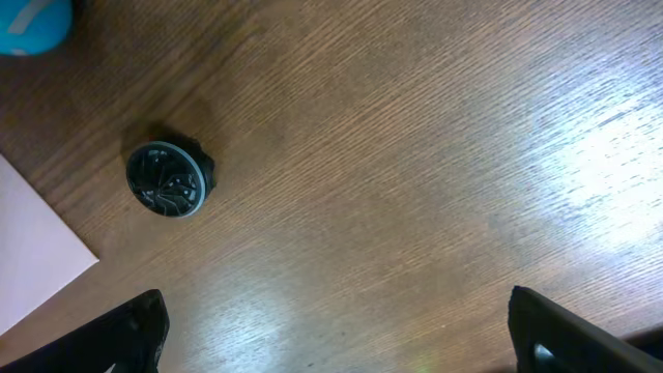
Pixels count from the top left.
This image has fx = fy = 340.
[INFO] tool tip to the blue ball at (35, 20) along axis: 4.5 in
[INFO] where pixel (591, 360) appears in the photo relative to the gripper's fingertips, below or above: Below
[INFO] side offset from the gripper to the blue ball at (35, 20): 5.8 in left
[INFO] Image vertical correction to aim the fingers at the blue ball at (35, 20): Up
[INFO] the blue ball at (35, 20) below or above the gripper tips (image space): Above
